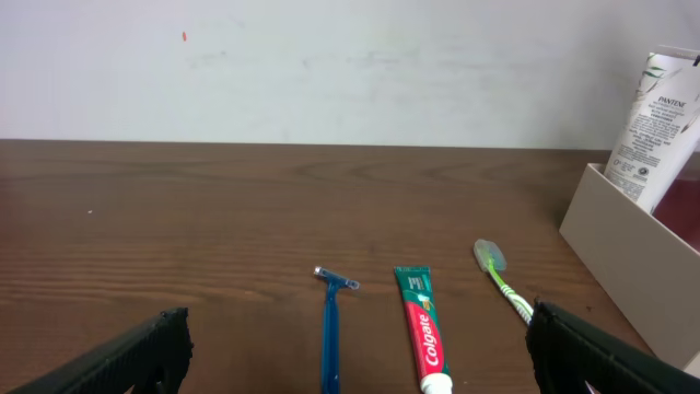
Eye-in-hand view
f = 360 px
Operator: If every pixel's x is replaced by image width minus x, does the toothpaste tube near 411,275 then sit to the right or left of the white tube near 660,137?
Robot: right
Operator: Shove the toothpaste tube near 411,275 toward the white tube near 660,137: does it go left or right in this picture?
Robot: right
